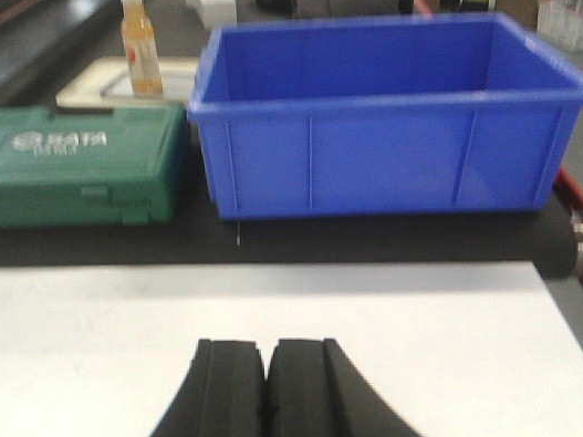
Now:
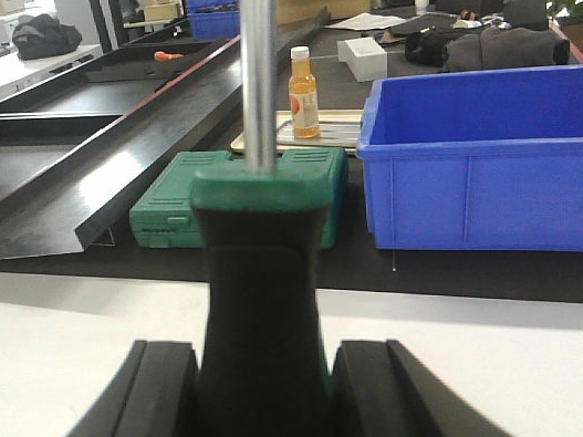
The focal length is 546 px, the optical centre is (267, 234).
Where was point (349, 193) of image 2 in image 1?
[191, 156]
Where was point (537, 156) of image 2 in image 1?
[378, 115]
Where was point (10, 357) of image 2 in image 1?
out of view
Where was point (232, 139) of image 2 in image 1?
[57, 94]
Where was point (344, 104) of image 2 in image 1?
[191, 53]
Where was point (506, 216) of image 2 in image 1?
[350, 179]
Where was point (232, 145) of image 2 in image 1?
[57, 100]
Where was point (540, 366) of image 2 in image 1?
[385, 338]
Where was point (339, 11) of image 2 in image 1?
out of view
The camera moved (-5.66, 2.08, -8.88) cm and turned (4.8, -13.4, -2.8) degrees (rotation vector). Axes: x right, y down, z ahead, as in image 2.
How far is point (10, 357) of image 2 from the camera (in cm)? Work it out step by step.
In image 1: out of view, so can't triangulate
Depth: about 78.9 cm
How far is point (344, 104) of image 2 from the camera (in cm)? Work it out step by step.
In image 1: (191, 53)
Lens distortion: small
Corrected for the turn = (191, 53) rotated by (-4.8, 13.4, 2.8) degrees = (327, 103)
Disparity in x = 327 - 344 = -17 px
Pixels from centre = 327 - 267 = 60 px
Depth = (focal length * move right - pixels from centre * move ahead) / disparity = (546 * (-5.66) - 60 * (-8.88)) / (-17) = (-3090.36 - (-532.8)) / (-17) = -2557.56 / (-17) = 150.4 cm
